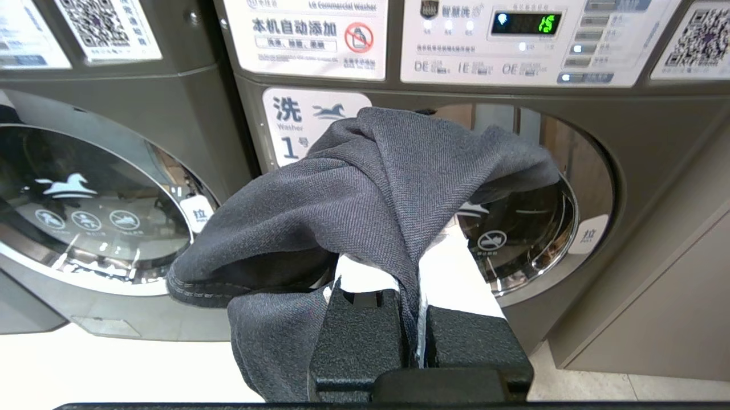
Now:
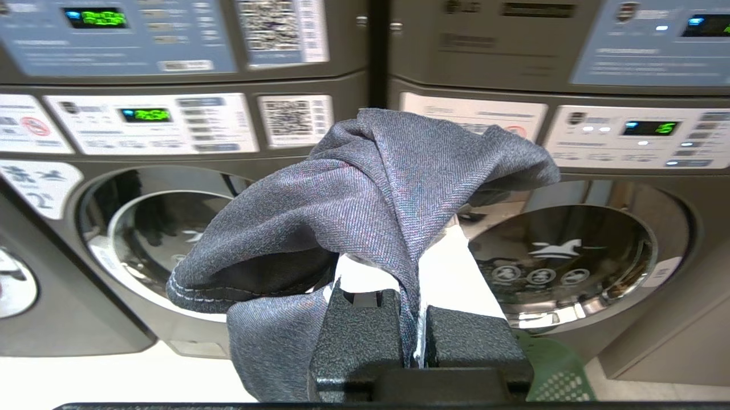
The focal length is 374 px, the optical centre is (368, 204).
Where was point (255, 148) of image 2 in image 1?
[66, 63]
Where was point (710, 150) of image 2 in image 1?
[607, 58]
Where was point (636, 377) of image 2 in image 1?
[586, 366]
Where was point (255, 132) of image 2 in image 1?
[57, 40]
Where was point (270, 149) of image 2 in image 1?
[86, 66]
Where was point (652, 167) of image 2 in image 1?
[543, 83]
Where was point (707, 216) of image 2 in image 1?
[628, 158]
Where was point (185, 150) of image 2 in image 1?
out of view
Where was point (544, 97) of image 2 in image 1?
out of view
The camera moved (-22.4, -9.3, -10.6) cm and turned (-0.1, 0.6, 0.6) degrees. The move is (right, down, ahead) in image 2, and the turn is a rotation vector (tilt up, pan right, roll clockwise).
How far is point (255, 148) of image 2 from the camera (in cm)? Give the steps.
Same point in image 1: (66, 63)
Lens distortion: small
Without the rotation = (66, 63) rotated by (0.1, -0.6, -0.6) degrees = (58, 64)
Disparity in x = 58 - 255 = -197 px
Pixels from centre = 58 - 368 = -310 px
Depth = (focal length * move right - pixels from centre * move ahead) / disparity = (374 * (-22.4) - (-310) * (-10.6)) / (-197) = (-8377.6 - 3286) / (-197) = -11663.6 / (-197) = 59.2 cm
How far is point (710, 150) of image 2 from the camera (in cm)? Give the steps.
Same point in image 1: (607, 58)
Lens distortion: small
Without the rotation = (607, 58) rotated by (0.1, -0.6, -0.6) degrees = (600, 56)
Disparity in x = 600 - 710 = -110 px
Pixels from centre = 600 - 368 = 232 px
Depth = (focal length * move right - pixels from centre * move ahead) / disparity = (374 * (-22.4) - 232 * (-10.6)) / (-110) = (-8377.6 - (-2459.2)) / (-110) = -5918.4 / (-110) = 53.8 cm
